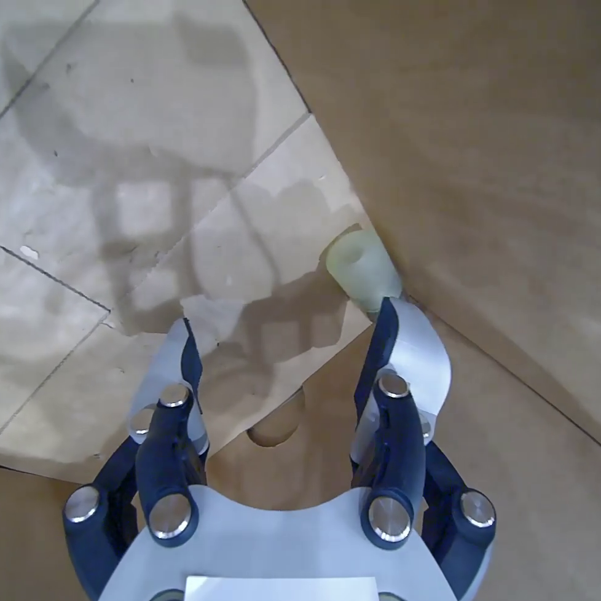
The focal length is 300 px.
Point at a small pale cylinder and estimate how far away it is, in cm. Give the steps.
Location: (357, 264)
Opposite edges: (342, 288), (387, 254)
Apparent size = √((387 − 342)² + (288 − 254)²) = 56 px
Physical size ≈ 2.5 cm
Depth = focal length × physical size ÷ apparent size = 300 × 2.5 ÷ 56 = 13.4 cm
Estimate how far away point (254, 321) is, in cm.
14.7
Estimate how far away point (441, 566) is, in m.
0.059
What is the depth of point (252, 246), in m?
0.125
